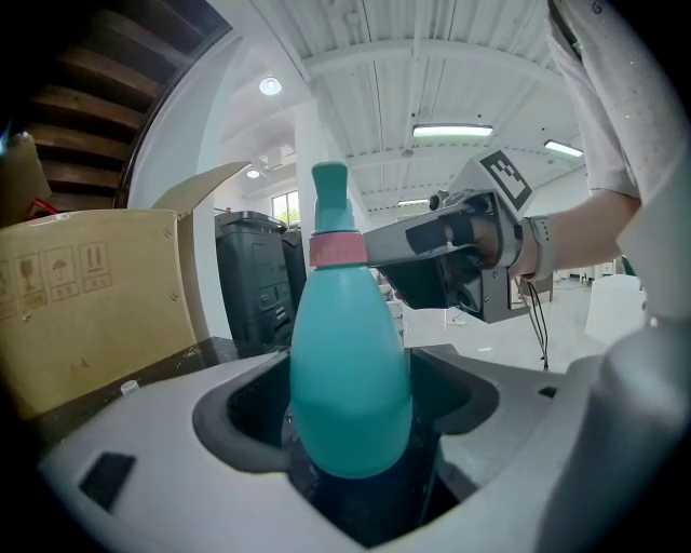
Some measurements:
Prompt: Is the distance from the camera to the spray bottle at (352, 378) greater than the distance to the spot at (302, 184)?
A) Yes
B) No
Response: B)

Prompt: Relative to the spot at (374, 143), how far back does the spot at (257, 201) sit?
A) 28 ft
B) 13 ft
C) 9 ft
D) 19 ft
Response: C)

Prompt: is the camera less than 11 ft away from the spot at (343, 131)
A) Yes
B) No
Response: A)

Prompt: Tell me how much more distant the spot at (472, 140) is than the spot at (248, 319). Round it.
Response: 4 ft

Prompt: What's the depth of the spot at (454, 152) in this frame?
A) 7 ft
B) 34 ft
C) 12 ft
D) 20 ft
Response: A)

